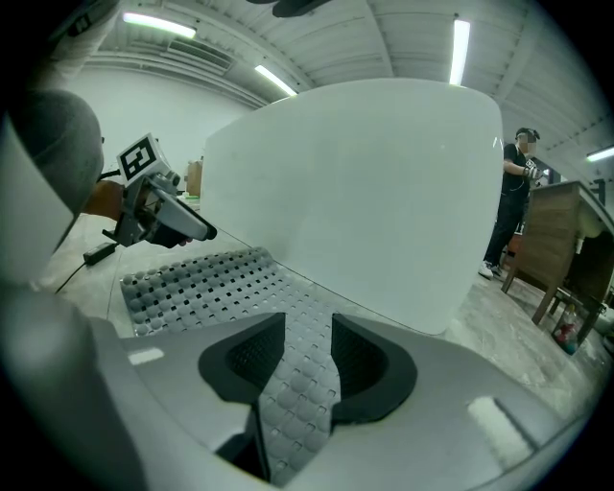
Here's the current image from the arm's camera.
lens-to-point at (x=284, y=185) distance - 0.41 m
mat position in the image - (x=201, y=279)
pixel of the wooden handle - wooden handle not visible
farther of the point at (x=284, y=247) and the point at (x=378, y=150) - the point at (x=284, y=247)
